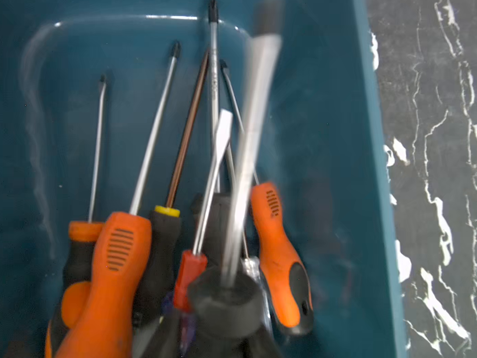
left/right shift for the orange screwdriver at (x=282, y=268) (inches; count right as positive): +1.5
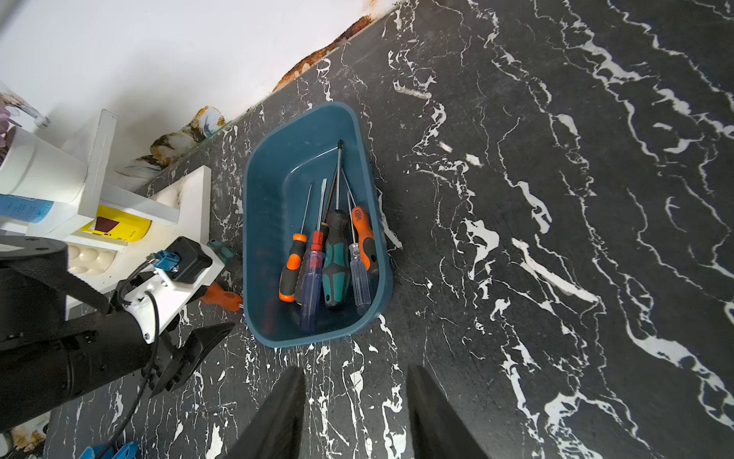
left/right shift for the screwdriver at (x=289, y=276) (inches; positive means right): -3.3
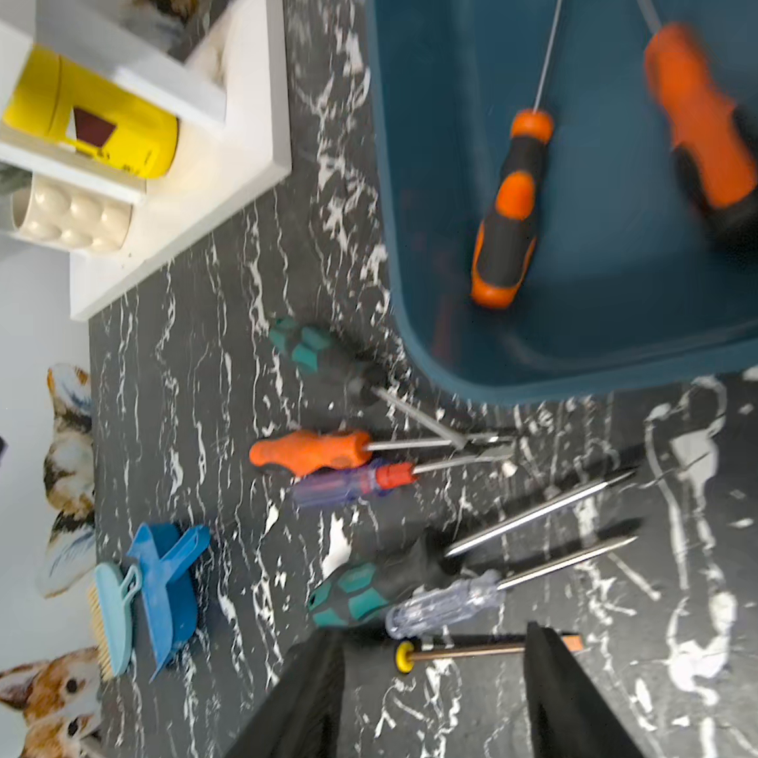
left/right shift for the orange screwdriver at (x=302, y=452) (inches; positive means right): -3.3
